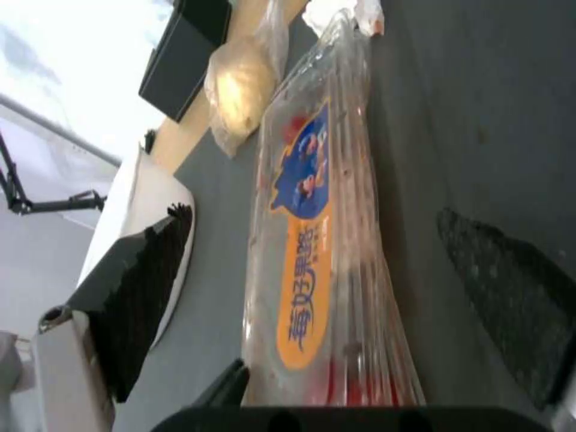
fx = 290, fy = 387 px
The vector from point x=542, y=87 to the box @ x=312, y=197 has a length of 4.6 inches.
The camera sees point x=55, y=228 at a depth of 46.6 inches.
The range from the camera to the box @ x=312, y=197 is 6.9 inches.
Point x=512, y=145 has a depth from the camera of 5.3 inches.
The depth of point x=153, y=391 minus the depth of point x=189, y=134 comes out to -9.4 inches.
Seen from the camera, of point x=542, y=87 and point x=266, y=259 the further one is point x=266, y=259.
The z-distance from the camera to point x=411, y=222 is 6.4 inches.
